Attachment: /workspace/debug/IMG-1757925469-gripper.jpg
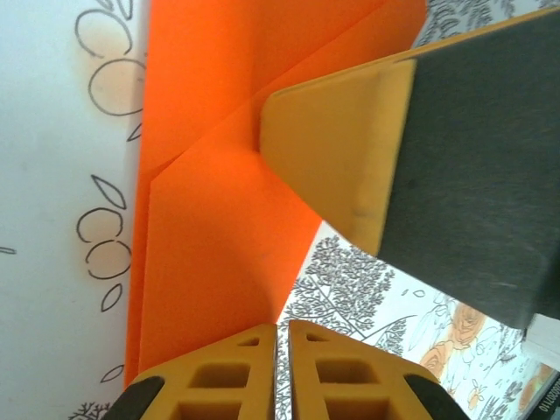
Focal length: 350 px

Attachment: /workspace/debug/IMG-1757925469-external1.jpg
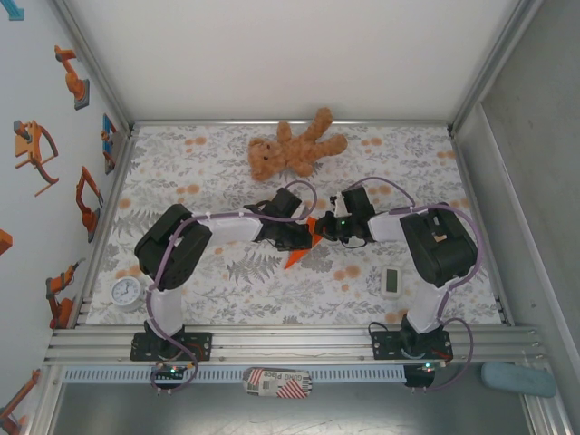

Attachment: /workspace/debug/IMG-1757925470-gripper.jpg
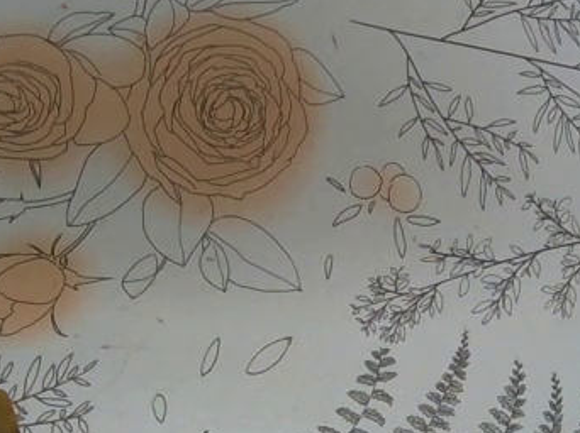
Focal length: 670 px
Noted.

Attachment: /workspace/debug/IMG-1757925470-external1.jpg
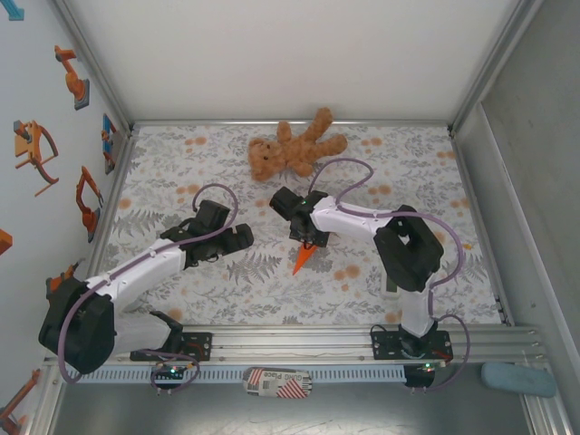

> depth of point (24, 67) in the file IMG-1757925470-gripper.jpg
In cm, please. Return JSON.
{"value_cm": 13.8}
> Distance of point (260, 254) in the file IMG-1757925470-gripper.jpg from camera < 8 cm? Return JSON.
{"value": false}
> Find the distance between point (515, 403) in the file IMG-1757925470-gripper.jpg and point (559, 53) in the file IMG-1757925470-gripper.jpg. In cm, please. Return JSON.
{"value_cm": 9.4}
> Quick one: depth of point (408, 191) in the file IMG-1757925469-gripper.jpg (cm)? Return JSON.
{"value_cm": 6.0}
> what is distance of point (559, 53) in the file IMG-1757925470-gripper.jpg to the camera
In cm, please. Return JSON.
{"value_cm": 17.1}
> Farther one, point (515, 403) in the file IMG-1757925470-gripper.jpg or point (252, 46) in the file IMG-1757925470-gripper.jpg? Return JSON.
{"value": "point (515, 403) in the file IMG-1757925470-gripper.jpg"}
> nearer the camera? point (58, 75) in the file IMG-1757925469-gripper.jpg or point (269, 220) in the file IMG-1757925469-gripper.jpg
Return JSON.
{"value": "point (58, 75) in the file IMG-1757925469-gripper.jpg"}
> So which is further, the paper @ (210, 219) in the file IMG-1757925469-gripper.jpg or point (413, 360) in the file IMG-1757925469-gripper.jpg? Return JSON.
{"value": "point (413, 360) in the file IMG-1757925469-gripper.jpg"}
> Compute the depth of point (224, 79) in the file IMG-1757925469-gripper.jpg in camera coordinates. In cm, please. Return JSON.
{"value_cm": 8.0}
